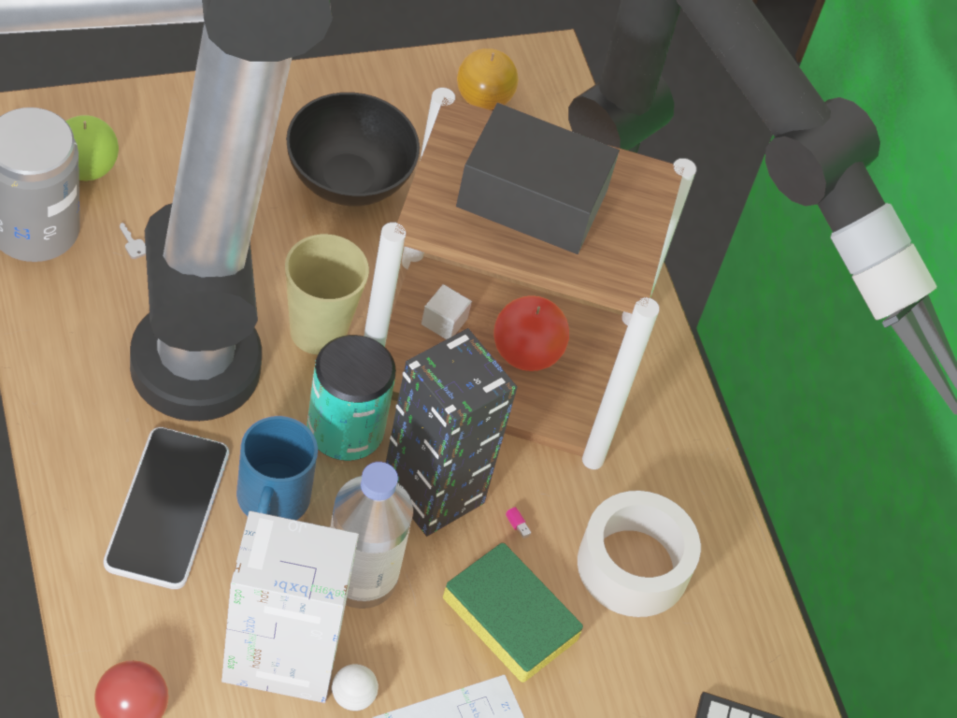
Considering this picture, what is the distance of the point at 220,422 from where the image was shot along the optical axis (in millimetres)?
1999

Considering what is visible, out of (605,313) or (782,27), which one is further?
(782,27)

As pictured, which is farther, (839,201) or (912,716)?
(912,716)

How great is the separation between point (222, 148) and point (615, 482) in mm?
545

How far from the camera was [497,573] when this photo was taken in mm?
1918

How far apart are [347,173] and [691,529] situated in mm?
535

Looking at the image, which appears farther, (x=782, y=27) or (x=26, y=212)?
(x=782, y=27)

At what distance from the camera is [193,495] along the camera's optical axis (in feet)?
6.368

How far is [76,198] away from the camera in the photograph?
2035mm

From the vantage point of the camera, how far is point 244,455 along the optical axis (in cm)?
188.7

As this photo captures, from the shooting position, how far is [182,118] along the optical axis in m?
2.199

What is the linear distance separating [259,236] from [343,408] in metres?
0.286

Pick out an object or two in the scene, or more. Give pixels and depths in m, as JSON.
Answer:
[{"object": "block", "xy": [446, 312], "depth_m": 2.047}, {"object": "jar", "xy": [37, 185], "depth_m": 1.972}]

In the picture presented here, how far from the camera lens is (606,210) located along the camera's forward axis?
1880 millimetres

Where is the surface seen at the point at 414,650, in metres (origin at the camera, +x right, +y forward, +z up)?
(-0.057, 1.894, -0.261)

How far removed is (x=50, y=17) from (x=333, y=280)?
518 mm

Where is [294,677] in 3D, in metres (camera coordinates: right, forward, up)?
(-0.158, 1.820, -0.274)

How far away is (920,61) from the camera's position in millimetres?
2250
